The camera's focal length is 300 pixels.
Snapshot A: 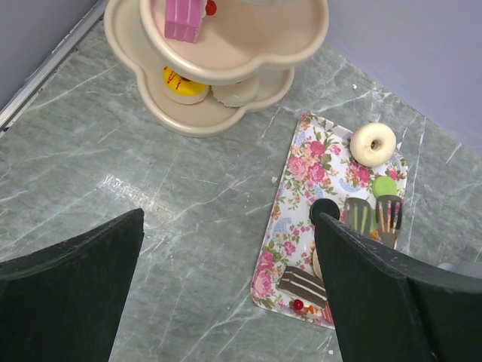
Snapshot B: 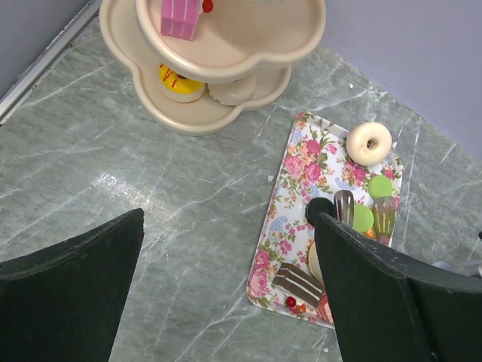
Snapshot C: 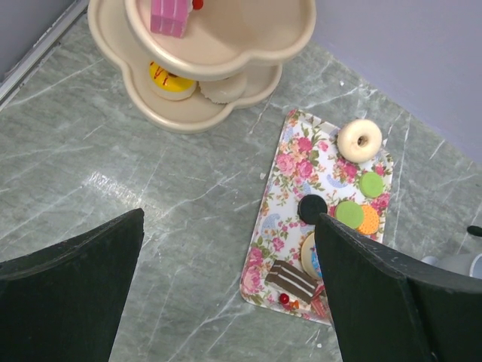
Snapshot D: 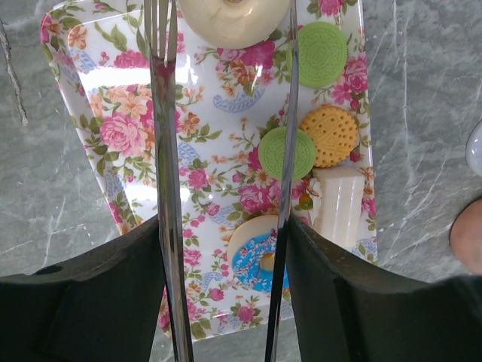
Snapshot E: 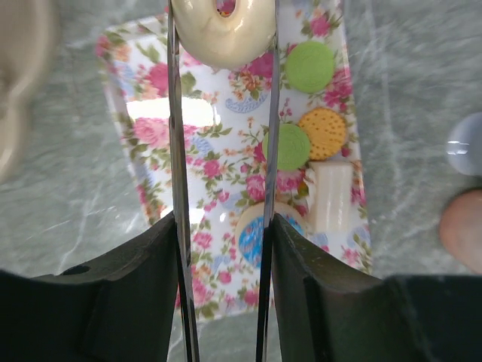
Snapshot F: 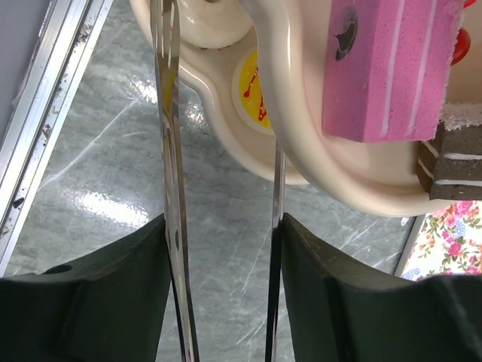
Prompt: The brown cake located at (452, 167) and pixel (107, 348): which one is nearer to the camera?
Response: Pixel (107, 348).

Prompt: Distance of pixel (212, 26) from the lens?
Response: Roughly 19.3 centimeters.

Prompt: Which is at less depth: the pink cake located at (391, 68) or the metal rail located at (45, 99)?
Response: The pink cake.

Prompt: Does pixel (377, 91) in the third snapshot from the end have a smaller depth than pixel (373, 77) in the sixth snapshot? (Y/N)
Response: N.

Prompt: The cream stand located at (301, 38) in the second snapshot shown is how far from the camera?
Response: Roughly 33.5 centimeters.

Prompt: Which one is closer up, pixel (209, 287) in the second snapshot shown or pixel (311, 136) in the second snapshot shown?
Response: Pixel (209, 287) in the second snapshot shown.

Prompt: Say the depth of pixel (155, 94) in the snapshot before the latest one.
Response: Roughly 27.1 centimeters.

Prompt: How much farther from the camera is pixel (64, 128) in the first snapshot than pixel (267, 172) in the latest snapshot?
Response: 12.9 centimeters.

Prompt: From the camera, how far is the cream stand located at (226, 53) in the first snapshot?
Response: Roughly 30.9 centimeters.

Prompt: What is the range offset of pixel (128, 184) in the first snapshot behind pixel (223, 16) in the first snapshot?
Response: Roughly 7.0 centimeters.

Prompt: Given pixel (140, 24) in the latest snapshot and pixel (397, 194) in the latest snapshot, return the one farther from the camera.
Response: Pixel (140, 24) in the latest snapshot.

